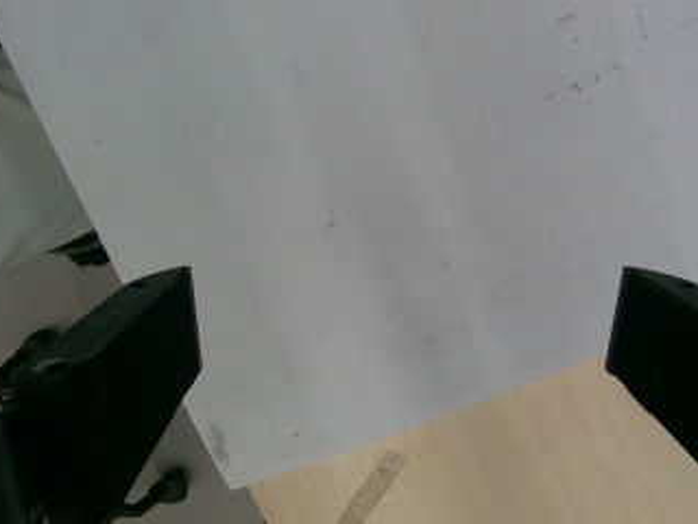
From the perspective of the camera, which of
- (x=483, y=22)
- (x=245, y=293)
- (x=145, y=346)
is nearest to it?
(x=145, y=346)

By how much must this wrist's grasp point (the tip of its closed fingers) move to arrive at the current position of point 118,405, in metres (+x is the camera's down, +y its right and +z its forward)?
(0.013, -0.046, -0.040)

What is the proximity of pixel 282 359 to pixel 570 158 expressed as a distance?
15.6cm

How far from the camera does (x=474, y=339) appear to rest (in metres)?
0.215

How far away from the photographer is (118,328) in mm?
74

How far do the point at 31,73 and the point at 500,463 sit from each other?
0.938ft

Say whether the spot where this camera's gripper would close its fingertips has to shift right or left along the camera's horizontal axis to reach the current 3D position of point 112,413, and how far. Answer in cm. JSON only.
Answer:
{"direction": "left", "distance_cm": 4.6}

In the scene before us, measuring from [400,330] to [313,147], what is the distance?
3.56 inches

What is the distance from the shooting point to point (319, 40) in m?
0.197

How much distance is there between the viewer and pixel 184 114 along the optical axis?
0.205 metres

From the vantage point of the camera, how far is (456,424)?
0.238 metres

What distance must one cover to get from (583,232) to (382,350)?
0.103 meters

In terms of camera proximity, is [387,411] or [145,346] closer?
[145,346]

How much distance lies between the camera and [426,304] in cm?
21.3

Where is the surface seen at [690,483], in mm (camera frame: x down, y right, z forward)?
(113, 175, 236)

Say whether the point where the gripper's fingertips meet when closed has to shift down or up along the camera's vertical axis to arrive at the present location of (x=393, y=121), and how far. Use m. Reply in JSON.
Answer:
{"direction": "up", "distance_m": 0.068}

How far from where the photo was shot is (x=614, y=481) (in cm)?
23.9

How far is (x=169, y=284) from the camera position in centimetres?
9.0

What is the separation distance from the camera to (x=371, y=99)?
200 mm

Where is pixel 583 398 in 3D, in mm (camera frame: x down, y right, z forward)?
(68, 117, 232)

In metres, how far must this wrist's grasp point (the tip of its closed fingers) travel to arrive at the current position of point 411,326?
0.107

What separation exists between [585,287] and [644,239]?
32mm

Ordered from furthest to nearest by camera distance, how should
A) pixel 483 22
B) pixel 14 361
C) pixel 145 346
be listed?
pixel 14 361
pixel 483 22
pixel 145 346

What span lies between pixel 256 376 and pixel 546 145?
0.166 metres

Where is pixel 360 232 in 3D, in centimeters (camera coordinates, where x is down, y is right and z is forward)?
(-1.3, 0.5, 21.0)

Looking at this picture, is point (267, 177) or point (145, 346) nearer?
point (145, 346)

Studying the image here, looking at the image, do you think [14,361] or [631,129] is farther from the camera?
[14,361]
